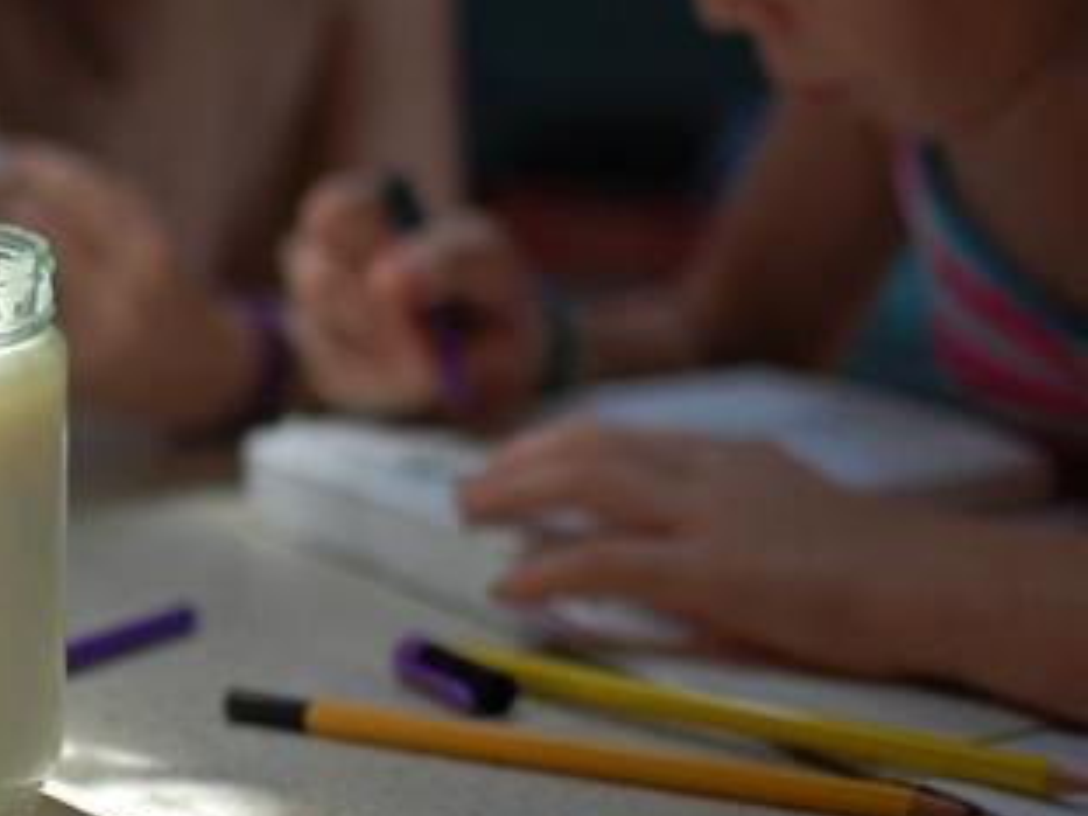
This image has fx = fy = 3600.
Of the two, the yellow pencil @ (x=599, y=761) and the notebook @ (x=456, y=558), the one nearest the camera is the yellow pencil.
In camera coordinates, the purple pen @ (x=127, y=635) has a depth of 83.2 centimeters.
The longest side of the notebook @ (x=456, y=558) is approximately 20.0 centimeters.
